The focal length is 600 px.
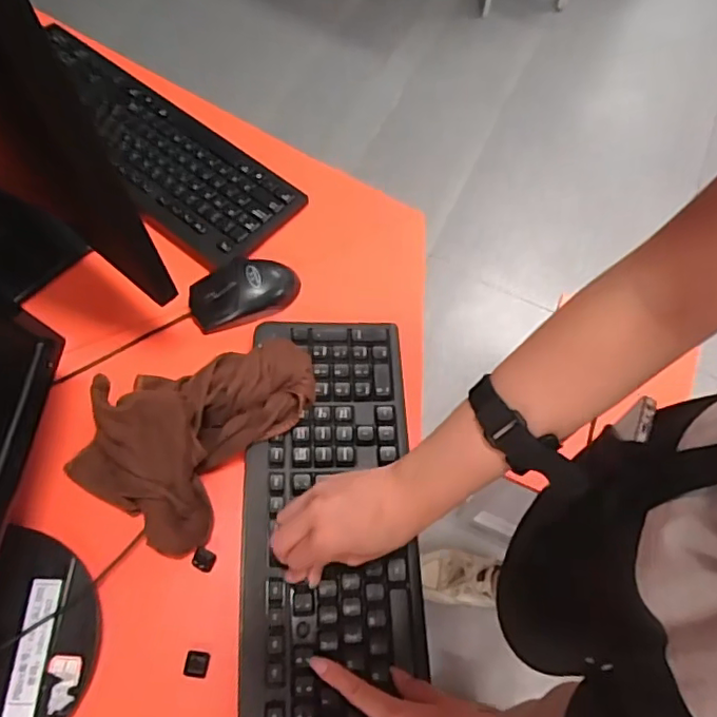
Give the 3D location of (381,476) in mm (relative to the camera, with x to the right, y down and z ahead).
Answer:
(17, 87, 444)

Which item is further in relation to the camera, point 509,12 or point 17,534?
point 509,12

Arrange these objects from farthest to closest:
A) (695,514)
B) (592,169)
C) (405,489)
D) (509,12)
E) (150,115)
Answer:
(509,12) > (592,169) > (150,115) > (405,489) > (695,514)

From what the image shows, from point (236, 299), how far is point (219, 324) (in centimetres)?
2.9

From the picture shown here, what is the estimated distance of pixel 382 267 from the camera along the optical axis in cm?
67.5

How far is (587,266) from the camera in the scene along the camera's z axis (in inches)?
73.56

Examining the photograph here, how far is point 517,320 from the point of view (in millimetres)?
1674

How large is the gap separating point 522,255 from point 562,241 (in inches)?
6.51

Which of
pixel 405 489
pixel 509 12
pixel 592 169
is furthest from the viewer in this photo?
pixel 509 12

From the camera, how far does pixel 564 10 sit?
2362 mm

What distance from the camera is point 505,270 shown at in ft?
5.706

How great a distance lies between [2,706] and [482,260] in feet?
4.932

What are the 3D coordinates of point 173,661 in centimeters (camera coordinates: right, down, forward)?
(-14.4, 23.6, 47.0)

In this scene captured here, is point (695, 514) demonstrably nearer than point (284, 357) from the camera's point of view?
Yes

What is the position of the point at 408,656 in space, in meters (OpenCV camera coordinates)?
(0.038, 0.225, 0.455)

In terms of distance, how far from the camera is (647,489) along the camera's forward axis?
0.394 metres

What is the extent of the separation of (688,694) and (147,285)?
0.455 meters

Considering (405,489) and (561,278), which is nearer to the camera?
(405,489)

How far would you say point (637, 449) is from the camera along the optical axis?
1.407 ft

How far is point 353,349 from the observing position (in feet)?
1.897

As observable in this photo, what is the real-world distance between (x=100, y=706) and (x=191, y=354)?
0.988 ft

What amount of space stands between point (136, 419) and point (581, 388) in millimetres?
337

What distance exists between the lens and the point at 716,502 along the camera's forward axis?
0.331m
